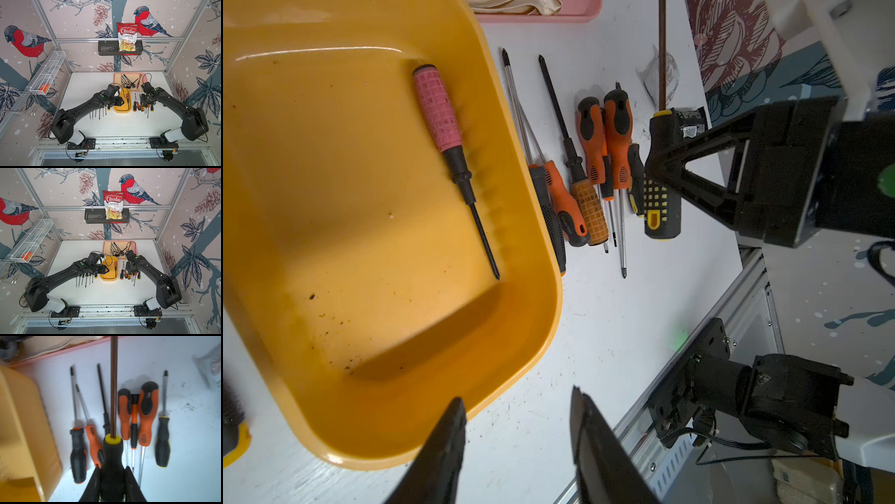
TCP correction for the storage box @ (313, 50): left: 13.1cm and up: 11.1cm
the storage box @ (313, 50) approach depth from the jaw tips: 15.1cm
